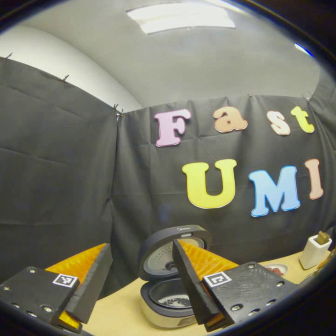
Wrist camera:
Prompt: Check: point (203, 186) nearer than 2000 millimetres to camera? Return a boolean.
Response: True

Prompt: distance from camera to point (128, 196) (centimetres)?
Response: 102.4 centimetres.

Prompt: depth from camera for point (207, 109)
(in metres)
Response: 1.099 metres.

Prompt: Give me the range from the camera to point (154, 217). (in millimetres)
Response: 936 millimetres.

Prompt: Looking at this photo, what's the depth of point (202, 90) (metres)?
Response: 2.460 metres.

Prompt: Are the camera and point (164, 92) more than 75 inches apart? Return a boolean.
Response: True

